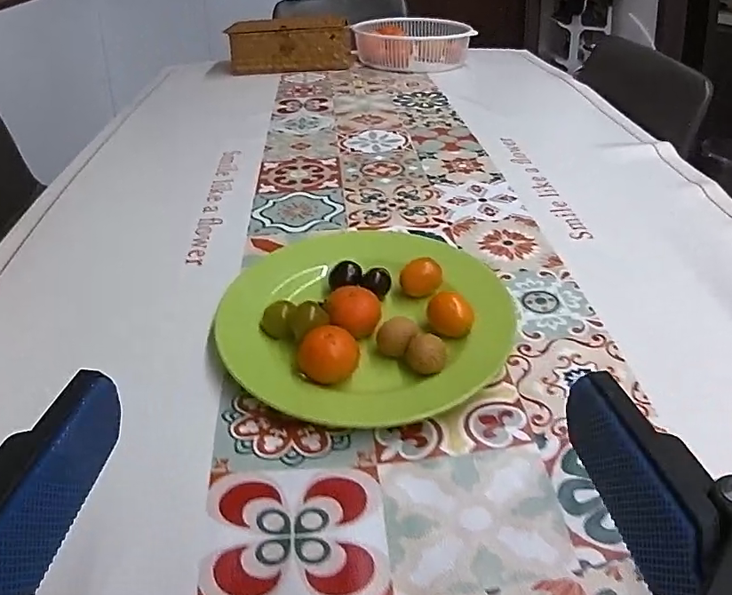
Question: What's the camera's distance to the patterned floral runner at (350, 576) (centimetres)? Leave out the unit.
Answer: 26.0

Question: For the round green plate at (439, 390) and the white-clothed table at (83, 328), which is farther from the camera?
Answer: white-clothed table

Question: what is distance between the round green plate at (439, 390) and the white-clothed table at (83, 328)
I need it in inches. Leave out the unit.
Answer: 11.5

